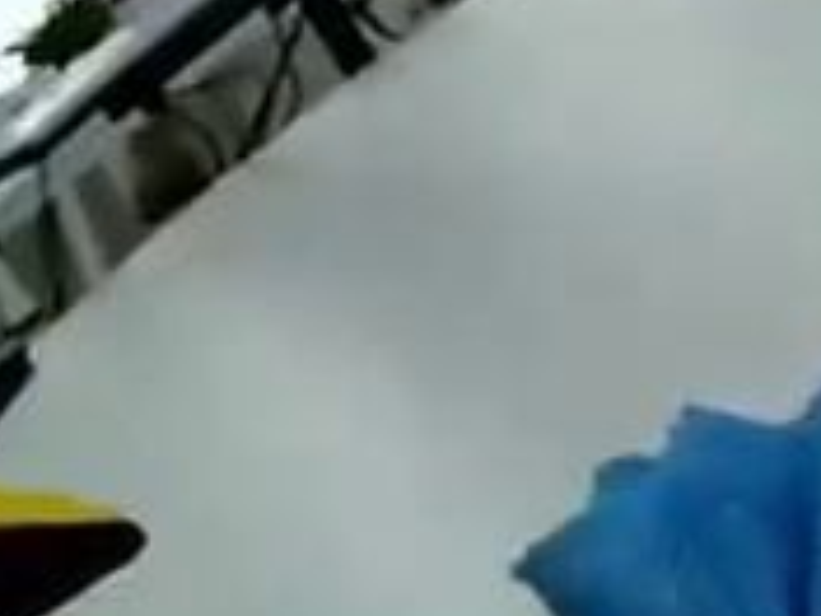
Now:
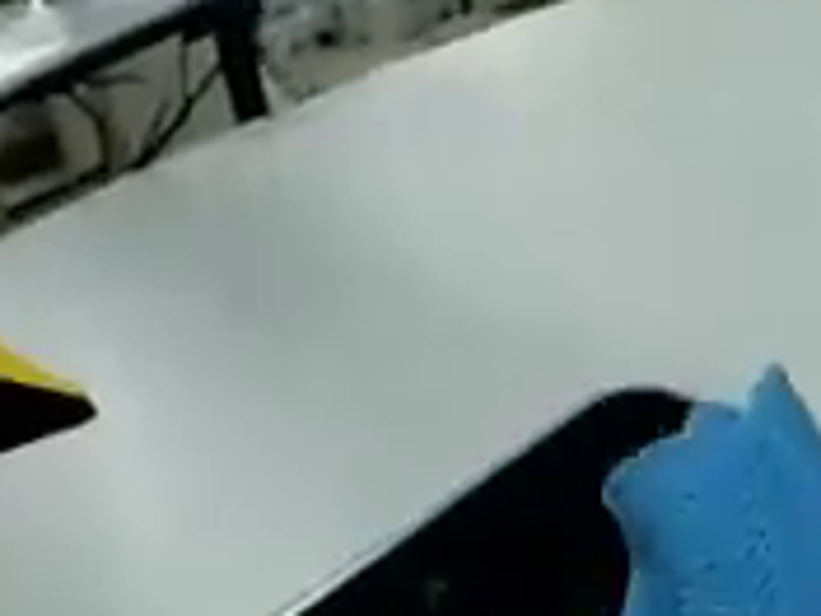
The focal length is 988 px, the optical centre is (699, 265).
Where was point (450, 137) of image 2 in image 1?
[577, 30]
